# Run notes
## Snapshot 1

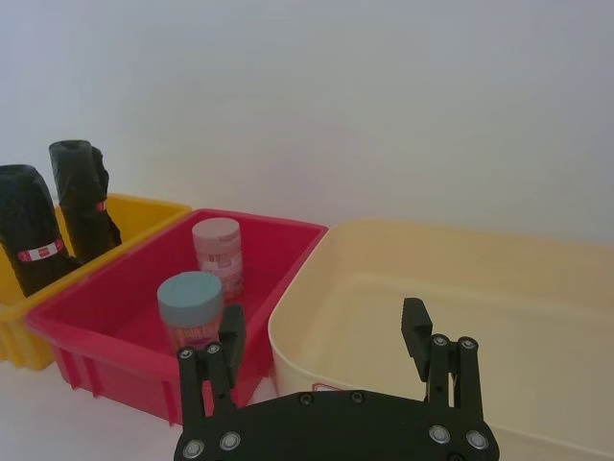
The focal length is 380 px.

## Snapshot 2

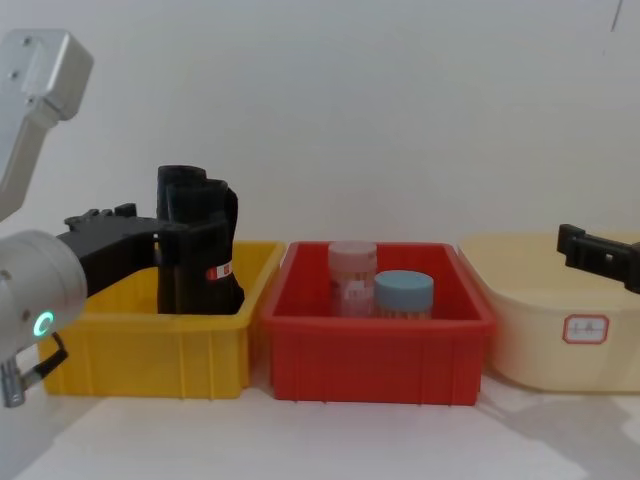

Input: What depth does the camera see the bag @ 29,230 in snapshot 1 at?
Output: 32.4 cm
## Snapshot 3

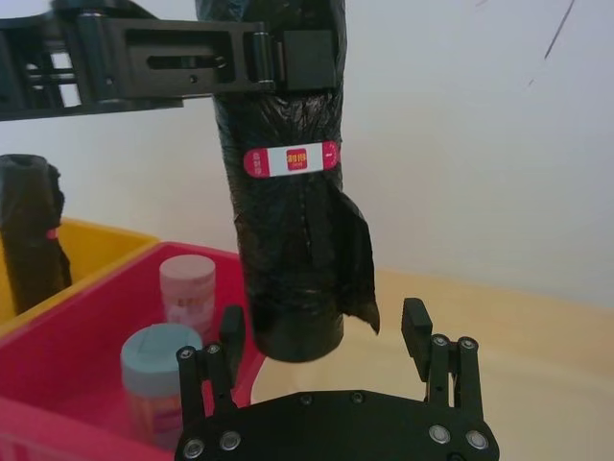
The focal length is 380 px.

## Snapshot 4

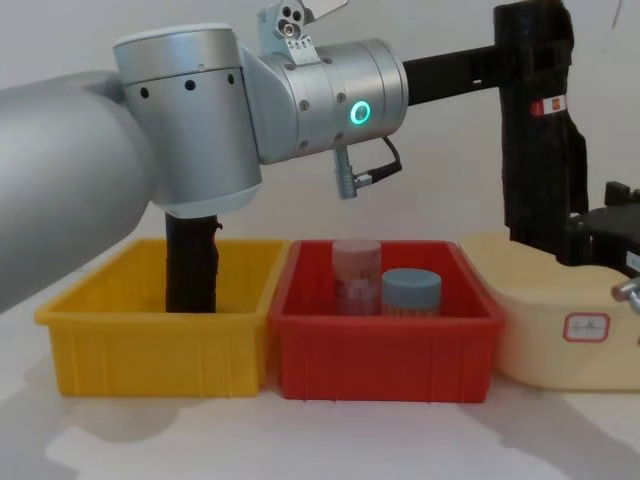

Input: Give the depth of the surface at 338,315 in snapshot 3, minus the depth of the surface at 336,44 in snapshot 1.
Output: -27.8 cm
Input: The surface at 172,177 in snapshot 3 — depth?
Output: 51.0 cm
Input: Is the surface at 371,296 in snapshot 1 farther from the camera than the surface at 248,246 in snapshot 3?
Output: yes
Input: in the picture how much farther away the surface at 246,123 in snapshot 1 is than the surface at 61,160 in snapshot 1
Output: 13.0 cm
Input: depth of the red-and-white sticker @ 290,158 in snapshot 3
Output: 13.1 cm
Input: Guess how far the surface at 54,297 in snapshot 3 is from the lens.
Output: 30.4 cm
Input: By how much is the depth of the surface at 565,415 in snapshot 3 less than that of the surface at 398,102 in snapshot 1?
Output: 10.2 cm
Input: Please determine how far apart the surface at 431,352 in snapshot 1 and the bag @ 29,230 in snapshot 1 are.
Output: 34.3 cm
